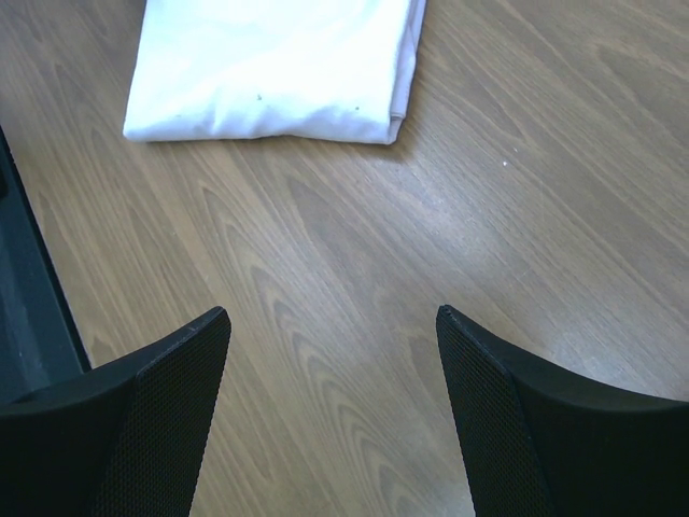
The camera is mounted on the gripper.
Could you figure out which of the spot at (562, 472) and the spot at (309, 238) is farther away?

spot at (309, 238)

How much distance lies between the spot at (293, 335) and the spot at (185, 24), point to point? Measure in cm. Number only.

28.6

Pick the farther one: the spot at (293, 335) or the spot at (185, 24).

spot at (185, 24)

